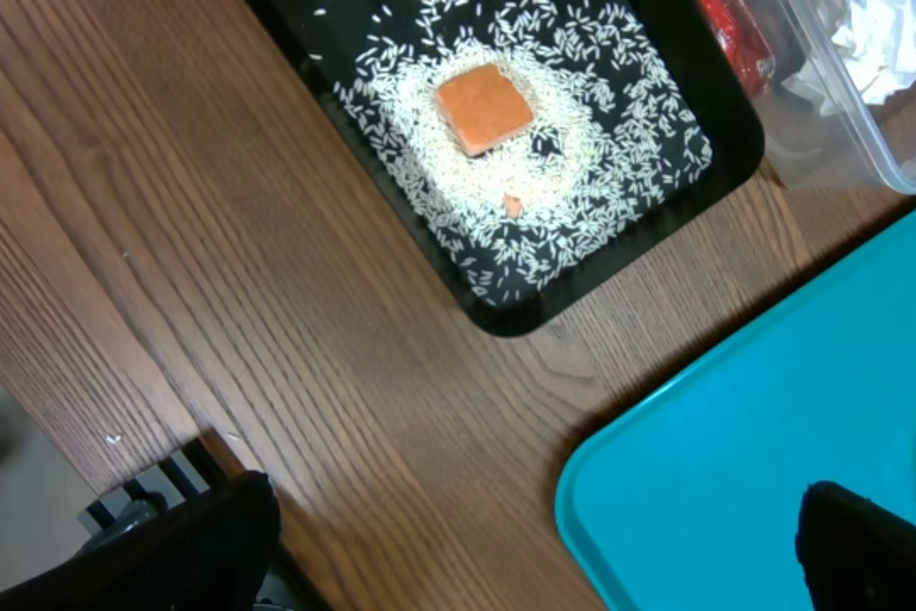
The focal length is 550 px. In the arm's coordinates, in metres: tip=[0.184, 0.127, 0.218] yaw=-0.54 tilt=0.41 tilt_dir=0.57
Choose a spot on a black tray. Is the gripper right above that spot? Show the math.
Black tray: pixel (682, 39)
Spot straight below the gripper: (463, 329)
Error right in the picture: about 0.117 m
Error up in the picture: about 0.162 m
Picture right, in the arm's axes = (cos(yaw), sin(yaw)) = (cos(-0.54), sin(-0.54)) = (0.858, -0.514)
Picture up, in the arm's axes = (-sin(yaw), cos(yaw)) = (0.514, 0.858)
Move = error right * picture right + error up * picture up = 0.117 * (0.858, -0.514) + 0.162 * (0.514, 0.858) = (0.184, 0.079) m
Target = tip + move = (0.184, 0.127) + (0.184, 0.079) = (0.368, 0.206) m
Distance to move = sqrt(0.184^2 + 0.079^2) = 0.200 m
Lined up (within 0.02 m)? 0.200 >= 0.02, so no
